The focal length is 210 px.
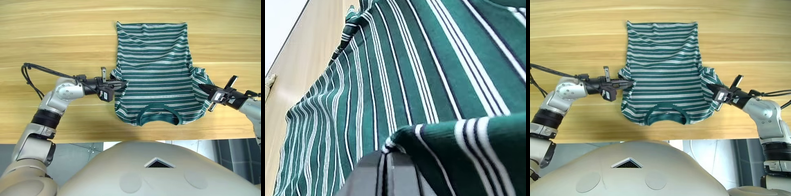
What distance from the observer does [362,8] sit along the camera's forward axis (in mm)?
309

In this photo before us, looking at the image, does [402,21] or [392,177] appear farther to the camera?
[402,21]

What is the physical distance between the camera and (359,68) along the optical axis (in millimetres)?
248

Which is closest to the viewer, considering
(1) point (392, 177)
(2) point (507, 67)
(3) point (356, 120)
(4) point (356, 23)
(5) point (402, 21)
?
(1) point (392, 177)

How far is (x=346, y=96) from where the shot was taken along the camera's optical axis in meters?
0.236

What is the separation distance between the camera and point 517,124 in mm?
82

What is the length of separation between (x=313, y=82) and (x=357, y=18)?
0.130 meters

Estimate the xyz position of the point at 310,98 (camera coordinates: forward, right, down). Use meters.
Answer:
(0.311, -0.127, 0.000)

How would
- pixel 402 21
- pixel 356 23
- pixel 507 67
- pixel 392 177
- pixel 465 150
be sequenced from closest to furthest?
pixel 392 177 → pixel 465 150 → pixel 507 67 → pixel 402 21 → pixel 356 23

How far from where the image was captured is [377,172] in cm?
6.7

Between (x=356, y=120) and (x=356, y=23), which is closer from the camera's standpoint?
(x=356, y=120)

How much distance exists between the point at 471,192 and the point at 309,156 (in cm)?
23.1

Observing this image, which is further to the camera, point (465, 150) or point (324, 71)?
point (324, 71)

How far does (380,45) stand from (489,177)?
0.186m

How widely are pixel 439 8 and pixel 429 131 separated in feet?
0.437

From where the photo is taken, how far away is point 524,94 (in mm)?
109

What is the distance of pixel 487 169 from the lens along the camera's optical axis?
0.070 m

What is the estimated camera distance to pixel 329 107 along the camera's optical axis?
234mm

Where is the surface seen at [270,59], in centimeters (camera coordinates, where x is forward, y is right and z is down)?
(87.3, -51.4, -15.8)

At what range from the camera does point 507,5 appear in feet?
0.458

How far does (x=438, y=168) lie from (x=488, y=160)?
1.8 centimetres

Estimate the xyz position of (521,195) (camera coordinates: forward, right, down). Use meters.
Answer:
(0.063, 0.039, 0.030)

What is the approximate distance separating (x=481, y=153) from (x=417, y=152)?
0.024 metres
